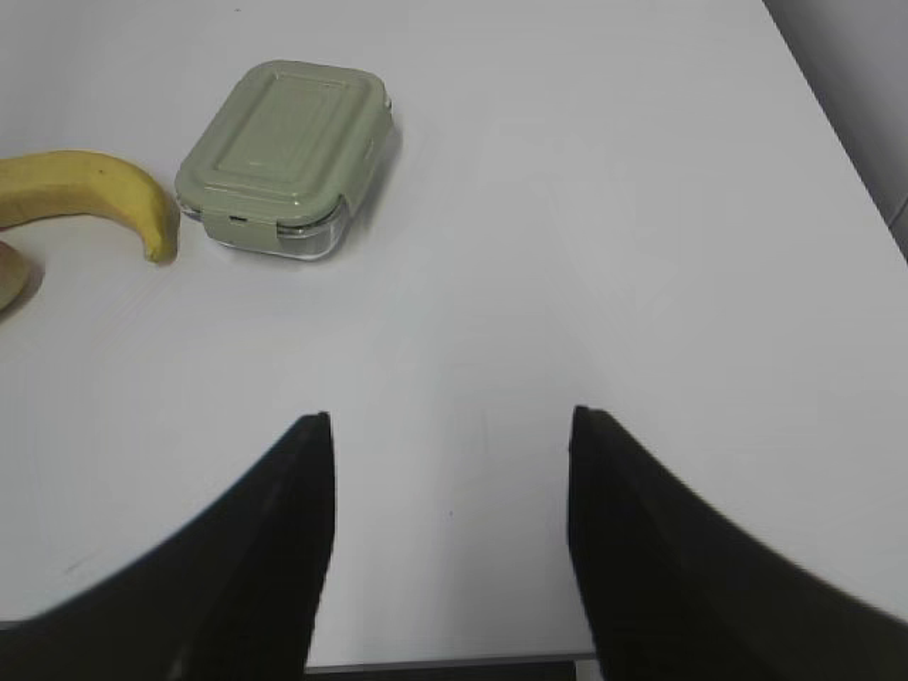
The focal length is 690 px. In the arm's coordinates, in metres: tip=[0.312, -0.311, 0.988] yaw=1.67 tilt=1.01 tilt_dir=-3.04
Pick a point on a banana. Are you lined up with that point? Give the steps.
Banana: pixel (51, 183)
Where the gripper would land if lowered vertically: (447, 650)
Error right in the picture ~ -0.244 m
Error up in the picture ~ 0.269 m
Picture right, in the arm's axes = (cos(yaw), sin(yaw)) = (cos(1.67), sin(1.67)) = (-0.099, 0.995)
Picture up, in the arm's axes = (-sin(yaw), cos(yaw)) = (-0.995, -0.099)
Move = error right * picture right + error up * picture up = -0.244 * (-0.099, 0.995) + 0.269 * (-0.995, -0.099) = (-0.243, -0.269) m
New position = tip + move = (0.312, -0.311) + (-0.243, -0.269) = (0.069, -0.580) m
Distance to move = sqrt((-0.243)**2 + (-0.269)**2) = 0.363 m
Lined up (within 0.02 m)? 0.363 >= 0.02, so no
